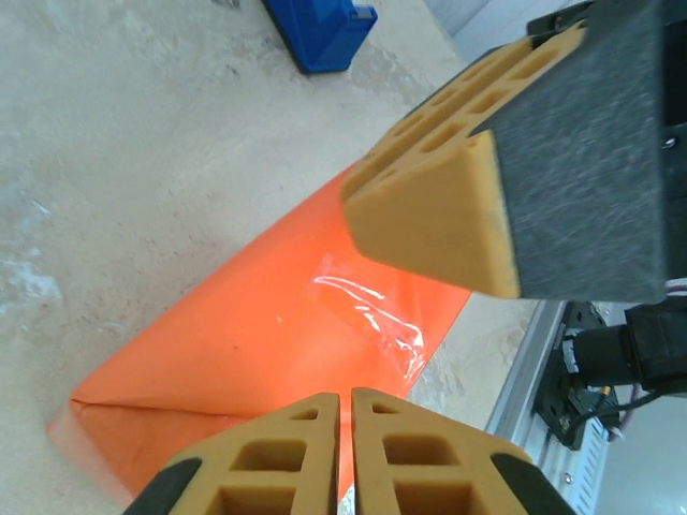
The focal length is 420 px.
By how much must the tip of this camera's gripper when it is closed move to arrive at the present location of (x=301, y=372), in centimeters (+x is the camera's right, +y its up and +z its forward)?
(-1.1, 0.2, 2.2)

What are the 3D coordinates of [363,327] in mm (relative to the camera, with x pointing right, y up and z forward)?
(8, -23, 132)

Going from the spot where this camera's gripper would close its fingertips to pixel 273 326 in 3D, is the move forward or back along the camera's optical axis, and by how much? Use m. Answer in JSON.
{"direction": "forward", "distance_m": 0.022}

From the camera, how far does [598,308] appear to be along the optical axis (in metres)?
0.538

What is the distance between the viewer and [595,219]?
3.13 inches

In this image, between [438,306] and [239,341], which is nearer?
[239,341]

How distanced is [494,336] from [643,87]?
14.89 inches

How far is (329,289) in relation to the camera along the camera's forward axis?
0.424 feet

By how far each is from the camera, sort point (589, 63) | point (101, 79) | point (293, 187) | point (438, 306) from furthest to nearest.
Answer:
point (293, 187)
point (101, 79)
point (438, 306)
point (589, 63)

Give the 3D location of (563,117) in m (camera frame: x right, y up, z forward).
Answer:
(0.039, 0.024, 0.072)

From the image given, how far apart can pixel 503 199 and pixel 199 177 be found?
25.3cm

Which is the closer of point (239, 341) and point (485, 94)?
point (485, 94)

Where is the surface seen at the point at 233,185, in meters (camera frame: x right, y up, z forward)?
(-0.077, 0.051, 0.304)

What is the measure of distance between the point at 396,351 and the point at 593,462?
0.436 meters

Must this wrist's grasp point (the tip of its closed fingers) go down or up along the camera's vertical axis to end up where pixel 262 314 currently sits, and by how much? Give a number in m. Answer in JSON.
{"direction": "up", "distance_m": 0.018}

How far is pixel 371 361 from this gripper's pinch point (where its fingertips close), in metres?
0.038

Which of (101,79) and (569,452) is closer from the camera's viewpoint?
(101,79)

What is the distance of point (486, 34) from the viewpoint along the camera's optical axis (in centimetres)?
62.4

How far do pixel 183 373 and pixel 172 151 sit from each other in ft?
0.729

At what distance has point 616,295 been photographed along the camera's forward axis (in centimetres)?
8.6

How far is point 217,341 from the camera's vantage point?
0.108m

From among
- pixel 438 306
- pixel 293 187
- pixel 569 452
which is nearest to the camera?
pixel 438 306

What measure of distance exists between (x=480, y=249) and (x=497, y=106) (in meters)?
0.028

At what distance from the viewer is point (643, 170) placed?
3.01 inches

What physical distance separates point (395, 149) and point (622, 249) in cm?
5.6

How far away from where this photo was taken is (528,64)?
8.5 centimetres

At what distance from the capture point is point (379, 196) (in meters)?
0.090
